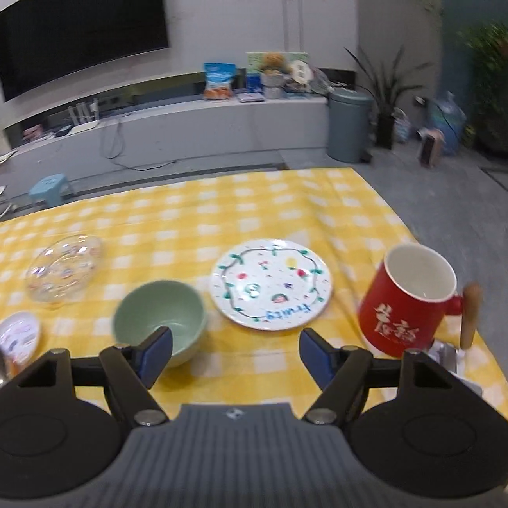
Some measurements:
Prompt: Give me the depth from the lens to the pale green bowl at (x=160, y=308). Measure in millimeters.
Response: Close to 316 mm.

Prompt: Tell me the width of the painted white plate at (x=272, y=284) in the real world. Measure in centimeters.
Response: It's about 14.8 cm across.

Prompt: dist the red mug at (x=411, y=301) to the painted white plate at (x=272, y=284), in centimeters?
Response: My estimate is 17.4 cm.

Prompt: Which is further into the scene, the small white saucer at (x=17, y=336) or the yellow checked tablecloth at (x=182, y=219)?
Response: The yellow checked tablecloth sits farther back.

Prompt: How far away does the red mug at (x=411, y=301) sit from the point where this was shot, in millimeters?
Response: About 222 mm.

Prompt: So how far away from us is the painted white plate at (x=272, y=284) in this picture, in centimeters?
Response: That's 35.7 cm.

